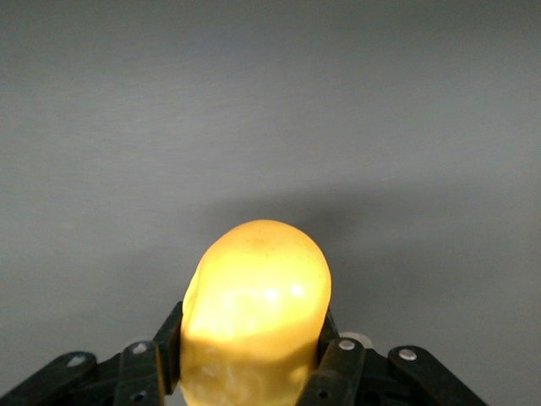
Input: Now determine: point (x=437, y=260) or point (x=18, y=96), which is farther from the camera?
Output: point (x=437, y=260)
Input: the depth at point (x=319, y=148)? Measure in cm. No need to be exact. Spell it out.
Output: twenty-four centimetres
Input: Using depth, how far is point (x=83, y=35) from point (x=47, y=91)? Measure in cm. No need to be exact. Spell it out.
Output: five centimetres
Input: Depth reading at point (x=368, y=156)? Measure in cm. No need to be exact. Spell it out.
Output: twenty-five centimetres
Input: How far is point (x=83, y=35) from where the picture was taken? Measure in cm. No need to be exact. Spell it out.
Output: twenty-two centimetres
Input: What depth would a depth sensor at the camera report for point (x=47, y=91)? Measure in cm. No need to be exact. Spell it out.
Output: twenty-two centimetres
